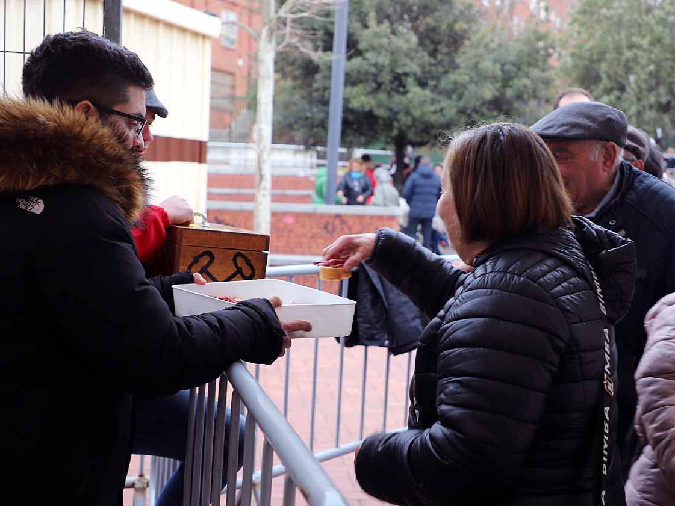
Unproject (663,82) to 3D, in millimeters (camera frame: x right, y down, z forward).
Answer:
(12089, -6325, 32757)

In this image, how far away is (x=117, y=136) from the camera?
6.77 ft

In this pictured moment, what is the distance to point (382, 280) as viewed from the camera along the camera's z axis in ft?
12.4

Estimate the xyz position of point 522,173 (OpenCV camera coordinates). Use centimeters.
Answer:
(43, -18, 206)

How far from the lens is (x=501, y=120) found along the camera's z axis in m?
2.40

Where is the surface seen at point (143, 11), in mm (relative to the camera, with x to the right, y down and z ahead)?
(-1947, -2427, 9020)

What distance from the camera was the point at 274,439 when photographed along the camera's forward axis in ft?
5.22

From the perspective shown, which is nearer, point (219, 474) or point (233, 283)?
point (219, 474)

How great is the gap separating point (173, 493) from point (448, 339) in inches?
59.1

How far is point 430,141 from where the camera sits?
27.3m

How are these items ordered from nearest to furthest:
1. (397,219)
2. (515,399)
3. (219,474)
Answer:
(515,399), (219,474), (397,219)

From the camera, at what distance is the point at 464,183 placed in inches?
82.7

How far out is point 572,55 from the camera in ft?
113

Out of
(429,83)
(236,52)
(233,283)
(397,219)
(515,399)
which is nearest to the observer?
(515,399)

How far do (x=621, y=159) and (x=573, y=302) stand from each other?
1587 mm

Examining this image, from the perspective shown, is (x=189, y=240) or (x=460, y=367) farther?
(x=189, y=240)

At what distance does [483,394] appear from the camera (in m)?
1.83

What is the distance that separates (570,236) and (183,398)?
1.38 meters

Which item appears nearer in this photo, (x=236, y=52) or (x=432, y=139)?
(x=432, y=139)

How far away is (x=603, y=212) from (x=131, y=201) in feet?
6.25

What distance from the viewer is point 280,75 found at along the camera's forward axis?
28.0m

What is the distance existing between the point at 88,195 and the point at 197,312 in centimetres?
53

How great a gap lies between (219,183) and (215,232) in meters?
22.7
